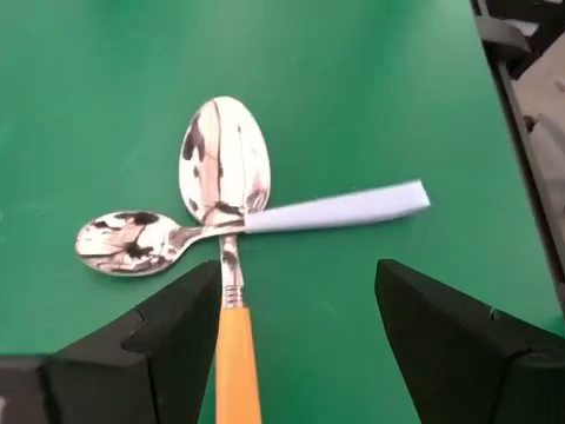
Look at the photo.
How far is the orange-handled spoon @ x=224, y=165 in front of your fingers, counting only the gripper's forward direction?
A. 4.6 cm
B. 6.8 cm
B
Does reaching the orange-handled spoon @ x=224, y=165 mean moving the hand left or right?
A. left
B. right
A
